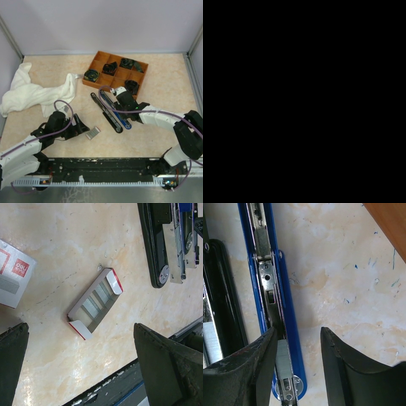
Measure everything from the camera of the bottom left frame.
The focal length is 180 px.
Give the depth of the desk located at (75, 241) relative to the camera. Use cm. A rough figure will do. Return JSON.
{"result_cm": 16}

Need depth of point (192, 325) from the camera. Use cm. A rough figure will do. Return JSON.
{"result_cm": 52}

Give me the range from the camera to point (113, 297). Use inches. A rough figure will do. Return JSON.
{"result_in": 8}

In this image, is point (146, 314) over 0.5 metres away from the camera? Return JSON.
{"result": false}

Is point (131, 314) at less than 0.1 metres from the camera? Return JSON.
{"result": false}

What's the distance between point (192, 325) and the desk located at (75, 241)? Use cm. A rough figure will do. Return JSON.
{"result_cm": 46}

